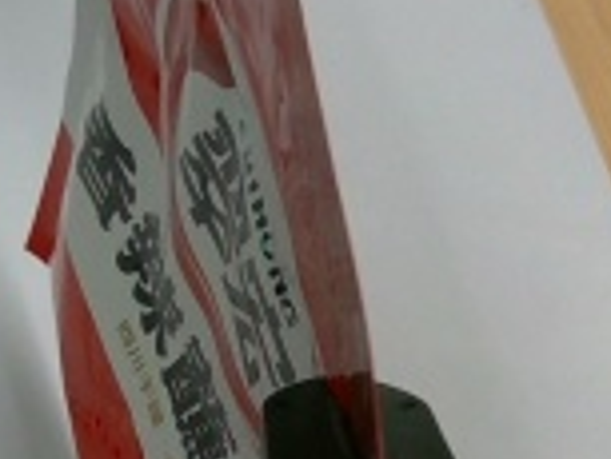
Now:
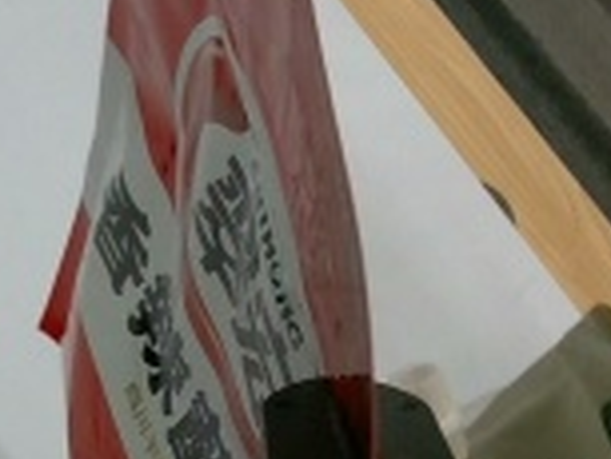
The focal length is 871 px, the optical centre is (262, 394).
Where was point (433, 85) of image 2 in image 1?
out of view
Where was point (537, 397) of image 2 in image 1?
out of view
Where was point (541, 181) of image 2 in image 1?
out of view
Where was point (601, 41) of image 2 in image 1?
out of view
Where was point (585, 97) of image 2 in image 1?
out of view
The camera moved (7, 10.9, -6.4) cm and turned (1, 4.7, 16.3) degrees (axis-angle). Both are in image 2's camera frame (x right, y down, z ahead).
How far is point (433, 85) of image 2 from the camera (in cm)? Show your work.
In image 1: out of view, so can't triangulate
Estimated depth ≈ 54.6 cm
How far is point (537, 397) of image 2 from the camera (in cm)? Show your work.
In image 1: out of view, so can't triangulate
Estimated depth ≈ 33.2 cm
